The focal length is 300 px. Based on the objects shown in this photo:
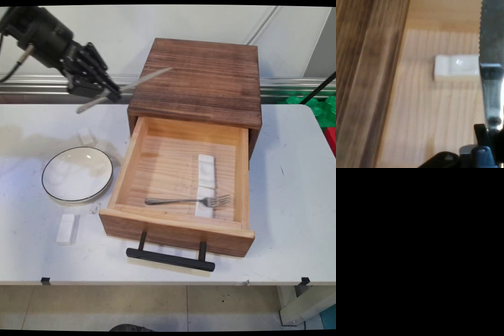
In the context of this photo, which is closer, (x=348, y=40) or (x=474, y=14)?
(x=348, y=40)

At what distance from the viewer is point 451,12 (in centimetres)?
50.2

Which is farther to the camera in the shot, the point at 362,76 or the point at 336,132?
the point at 362,76

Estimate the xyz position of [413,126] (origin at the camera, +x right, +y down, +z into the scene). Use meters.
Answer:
(-0.010, 0.069, 0.479)

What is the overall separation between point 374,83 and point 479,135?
0.815 feet

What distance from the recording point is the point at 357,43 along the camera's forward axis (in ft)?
1.388

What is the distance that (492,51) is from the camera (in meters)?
0.154

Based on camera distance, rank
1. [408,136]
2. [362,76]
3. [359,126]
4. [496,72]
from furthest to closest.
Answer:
[408,136] > [362,76] > [359,126] > [496,72]

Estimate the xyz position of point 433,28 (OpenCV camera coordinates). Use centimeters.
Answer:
(2.4, -10.1, 54.8)

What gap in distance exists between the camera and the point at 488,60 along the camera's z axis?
154mm

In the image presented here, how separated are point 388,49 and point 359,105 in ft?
0.290

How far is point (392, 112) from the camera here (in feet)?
1.619

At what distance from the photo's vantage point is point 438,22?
52.9cm

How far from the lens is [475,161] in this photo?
12.7 cm

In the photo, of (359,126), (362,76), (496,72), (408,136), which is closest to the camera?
(496,72)

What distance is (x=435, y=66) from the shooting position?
1.632ft

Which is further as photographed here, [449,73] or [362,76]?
[449,73]

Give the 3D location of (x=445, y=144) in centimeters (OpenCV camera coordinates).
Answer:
(3.9, 9.4, 46.1)

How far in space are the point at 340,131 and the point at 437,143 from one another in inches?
6.30

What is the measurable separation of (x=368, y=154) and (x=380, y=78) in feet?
0.329

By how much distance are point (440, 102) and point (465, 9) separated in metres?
0.158

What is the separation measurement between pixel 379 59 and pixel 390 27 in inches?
2.17

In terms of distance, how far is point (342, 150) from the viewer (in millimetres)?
356
